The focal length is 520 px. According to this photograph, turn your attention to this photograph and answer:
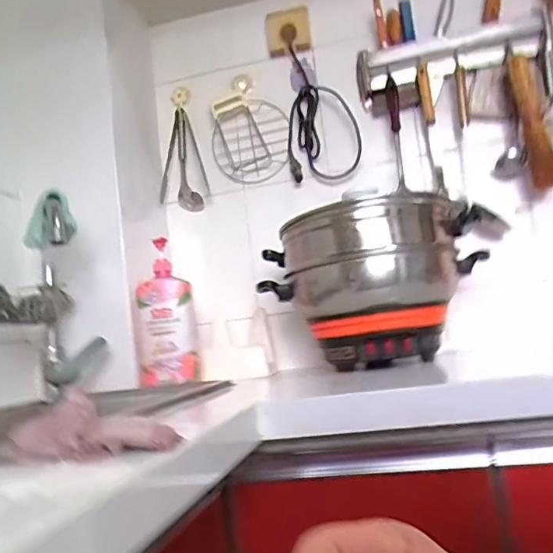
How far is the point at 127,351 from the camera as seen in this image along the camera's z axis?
0.991 meters

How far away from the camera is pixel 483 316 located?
1071 millimetres

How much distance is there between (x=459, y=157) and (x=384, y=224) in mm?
369

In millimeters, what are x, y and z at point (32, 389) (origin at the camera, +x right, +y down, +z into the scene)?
(-464, 214, 980)

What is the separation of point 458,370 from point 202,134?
73.2cm

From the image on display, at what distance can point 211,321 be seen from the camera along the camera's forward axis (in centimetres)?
117.2

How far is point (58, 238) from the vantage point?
0.789 m

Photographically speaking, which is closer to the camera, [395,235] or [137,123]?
[395,235]

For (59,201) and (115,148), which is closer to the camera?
(59,201)

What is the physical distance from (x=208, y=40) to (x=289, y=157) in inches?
14.50

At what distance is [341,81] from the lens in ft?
3.369

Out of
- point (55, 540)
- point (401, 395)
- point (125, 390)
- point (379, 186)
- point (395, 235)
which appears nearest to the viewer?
point (55, 540)

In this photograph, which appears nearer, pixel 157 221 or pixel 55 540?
pixel 55 540

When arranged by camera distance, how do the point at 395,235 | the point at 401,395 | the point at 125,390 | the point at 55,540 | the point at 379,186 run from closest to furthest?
1. the point at 55,540
2. the point at 401,395
3. the point at 395,235
4. the point at 125,390
5. the point at 379,186

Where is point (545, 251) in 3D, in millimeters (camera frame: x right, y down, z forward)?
(540, -50, 1041)

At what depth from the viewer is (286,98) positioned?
3.573 ft

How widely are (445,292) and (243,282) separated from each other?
0.460 m

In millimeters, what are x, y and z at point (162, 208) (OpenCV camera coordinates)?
(-251, -148, 1141)

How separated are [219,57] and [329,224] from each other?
0.630 metres

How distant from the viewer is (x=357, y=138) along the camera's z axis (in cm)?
103.4

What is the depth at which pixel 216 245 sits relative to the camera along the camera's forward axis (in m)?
1.134

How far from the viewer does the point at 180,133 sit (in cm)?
114.3

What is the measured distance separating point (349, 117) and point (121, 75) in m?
0.458
